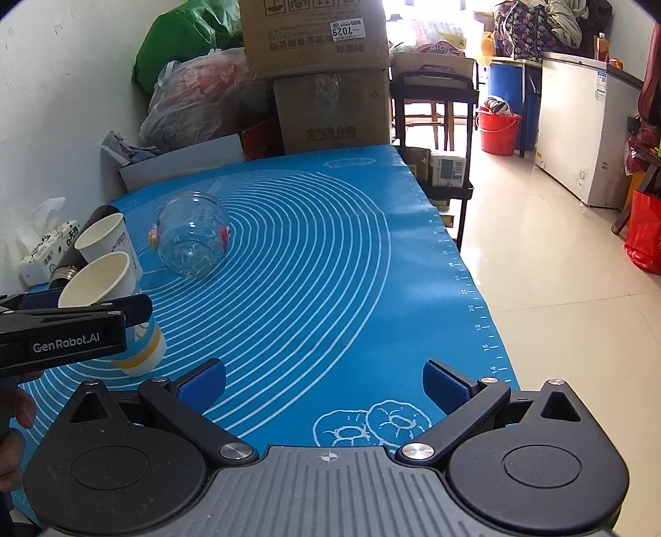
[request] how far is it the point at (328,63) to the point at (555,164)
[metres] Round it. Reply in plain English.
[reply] The vector from the point at (328,63) to the point at (555,164) has a length of 1.83 m.
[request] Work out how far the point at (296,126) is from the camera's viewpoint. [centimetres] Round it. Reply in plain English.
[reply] The point at (296,126) is at a depth of 62 cm.
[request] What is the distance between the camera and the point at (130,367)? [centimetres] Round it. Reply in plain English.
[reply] The estimated depth of the point at (130,367) from the camera is 21 cm.
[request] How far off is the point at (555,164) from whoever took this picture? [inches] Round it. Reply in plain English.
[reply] The estimated depth of the point at (555,164) from the camera is 58 in.
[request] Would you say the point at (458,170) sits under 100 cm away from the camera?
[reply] yes
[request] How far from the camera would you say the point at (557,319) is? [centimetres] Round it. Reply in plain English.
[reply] The point at (557,319) lies at roughly 76 cm from the camera.
